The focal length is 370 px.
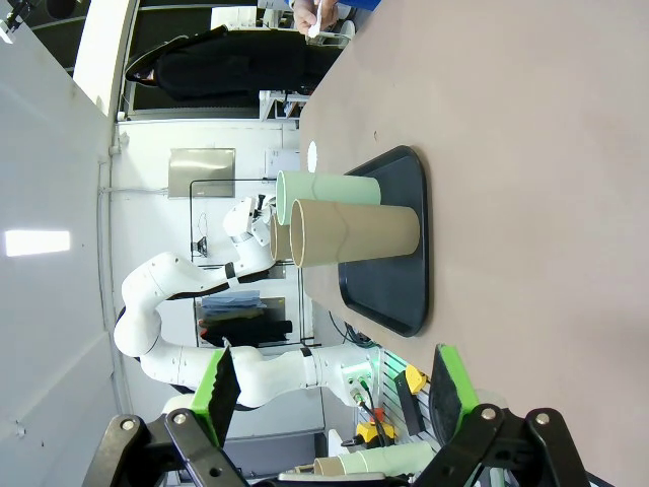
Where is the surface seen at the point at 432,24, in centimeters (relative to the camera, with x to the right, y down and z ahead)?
(13.5, -29.8, 39.6)

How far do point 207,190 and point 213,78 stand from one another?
84.68 inches

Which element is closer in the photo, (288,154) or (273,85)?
(273,85)

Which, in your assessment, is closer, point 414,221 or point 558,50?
point 558,50

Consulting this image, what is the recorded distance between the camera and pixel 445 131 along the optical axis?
40.1 cm

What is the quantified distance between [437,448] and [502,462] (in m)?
0.718

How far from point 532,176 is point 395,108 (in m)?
0.289

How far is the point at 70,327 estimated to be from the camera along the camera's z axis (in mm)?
2677

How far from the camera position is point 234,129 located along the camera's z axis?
424.0 centimetres

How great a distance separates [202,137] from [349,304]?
405.6 centimetres

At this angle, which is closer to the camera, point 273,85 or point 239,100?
point 273,85

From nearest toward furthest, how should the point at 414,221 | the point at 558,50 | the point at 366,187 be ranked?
the point at 558,50 → the point at 414,221 → the point at 366,187

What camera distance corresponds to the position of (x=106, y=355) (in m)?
3.540

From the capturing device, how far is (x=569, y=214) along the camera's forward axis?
0.806 ft

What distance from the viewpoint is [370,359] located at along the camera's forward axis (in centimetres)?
97.0

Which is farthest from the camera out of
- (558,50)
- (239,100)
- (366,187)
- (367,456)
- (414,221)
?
(239,100)

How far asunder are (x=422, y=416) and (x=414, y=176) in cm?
54.5

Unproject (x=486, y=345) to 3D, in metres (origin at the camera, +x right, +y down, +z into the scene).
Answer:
(0.164, 0.092, 0.350)

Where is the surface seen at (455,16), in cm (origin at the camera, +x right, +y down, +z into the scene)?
(14.9, -28.0, 34.8)

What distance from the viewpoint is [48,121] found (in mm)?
2124

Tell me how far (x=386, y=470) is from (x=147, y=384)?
4209mm

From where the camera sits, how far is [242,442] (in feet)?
14.569

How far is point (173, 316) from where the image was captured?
398.7 cm
